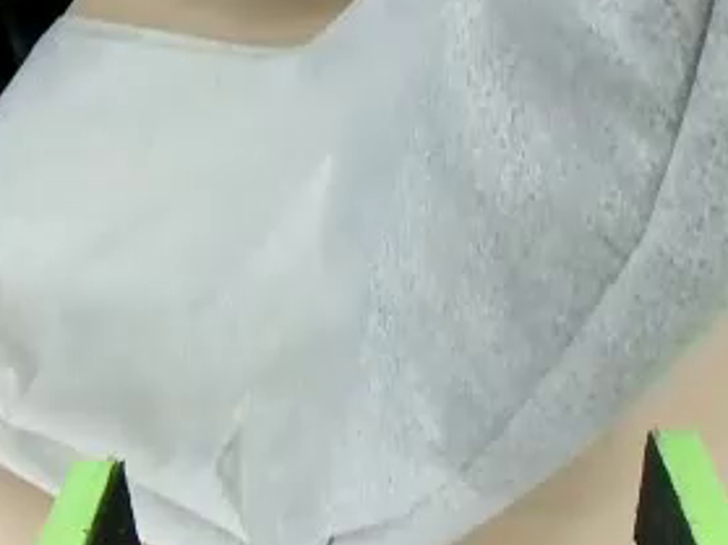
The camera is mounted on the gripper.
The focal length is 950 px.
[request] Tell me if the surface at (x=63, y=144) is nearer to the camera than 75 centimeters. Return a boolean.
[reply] True
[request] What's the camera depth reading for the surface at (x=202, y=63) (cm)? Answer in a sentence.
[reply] Looking through the camera, the surface at (x=202, y=63) is about 57.0 centimeters away.
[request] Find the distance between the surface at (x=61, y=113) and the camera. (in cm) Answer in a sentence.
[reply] The surface at (x=61, y=113) lies at roughly 56.3 centimeters from the camera.
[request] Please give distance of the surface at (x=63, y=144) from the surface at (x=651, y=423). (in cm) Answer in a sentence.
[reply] The segment joining the surface at (x=63, y=144) and the surface at (x=651, y=423) has a length of 37.3 centimeters.
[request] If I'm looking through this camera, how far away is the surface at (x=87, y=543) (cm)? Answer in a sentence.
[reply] The surface at (x=87, y=543) is at a depth of 11.5 centimeters.
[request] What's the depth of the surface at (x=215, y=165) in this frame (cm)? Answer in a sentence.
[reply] The picture puts the surface at (x=215, y=165) at a depth of 53.6 centimeters.
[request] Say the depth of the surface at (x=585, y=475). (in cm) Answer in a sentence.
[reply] From the lens, the surface at (x=585, y=475) is about 44.0 centimeters away.
